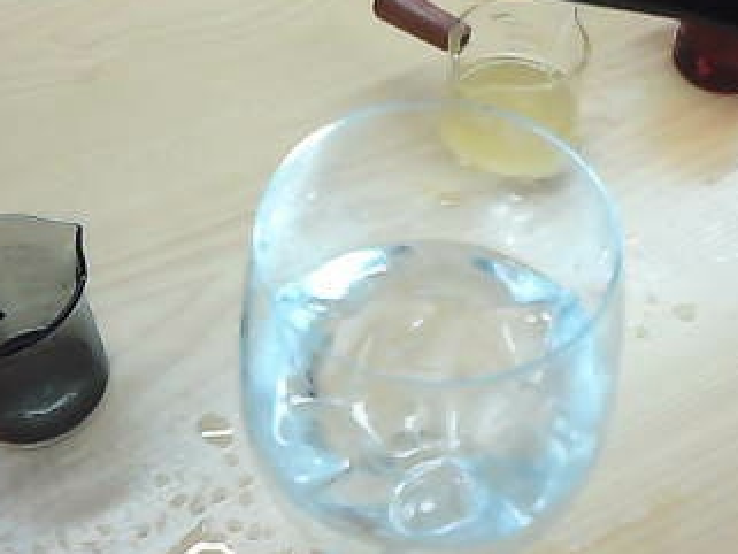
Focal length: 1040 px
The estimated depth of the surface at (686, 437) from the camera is 378 mm.
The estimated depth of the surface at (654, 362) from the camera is 398 mm.
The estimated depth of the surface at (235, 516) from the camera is 364 mm.
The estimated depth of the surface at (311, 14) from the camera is 527 mm.
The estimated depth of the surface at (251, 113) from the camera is 483 mm.
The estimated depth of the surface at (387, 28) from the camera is 520 mm.
